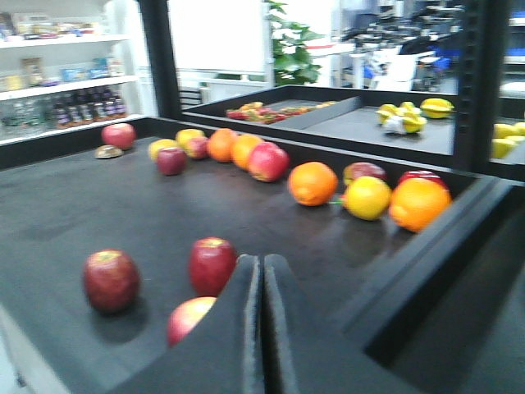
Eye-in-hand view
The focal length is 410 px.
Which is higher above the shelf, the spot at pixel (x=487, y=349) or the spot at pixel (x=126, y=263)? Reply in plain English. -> The spot at pixel (x=126, y=263) is higher.
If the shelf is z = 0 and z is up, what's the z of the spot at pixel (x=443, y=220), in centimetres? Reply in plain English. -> Its height is 6.4 centimeters.
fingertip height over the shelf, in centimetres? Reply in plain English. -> I'd estimate 28.4 centimeters.
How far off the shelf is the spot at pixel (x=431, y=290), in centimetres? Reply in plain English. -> Its height is 4.5 centimeters.
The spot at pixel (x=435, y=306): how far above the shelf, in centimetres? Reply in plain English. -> It's 1.5 centimeters up.
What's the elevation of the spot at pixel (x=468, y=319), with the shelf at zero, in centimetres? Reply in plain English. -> Its height is 0.0 centimeters.
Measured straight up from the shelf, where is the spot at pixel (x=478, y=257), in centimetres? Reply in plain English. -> It's 1.5 centimeters up.
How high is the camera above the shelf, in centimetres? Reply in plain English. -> The camera is at 35.6 centimeters.
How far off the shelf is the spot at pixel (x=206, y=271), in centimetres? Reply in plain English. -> Its height is 5.5 centimeters.
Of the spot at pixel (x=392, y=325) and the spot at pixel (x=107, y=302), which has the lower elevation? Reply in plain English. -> The spot at pixel (x=107, y=302) is lower.
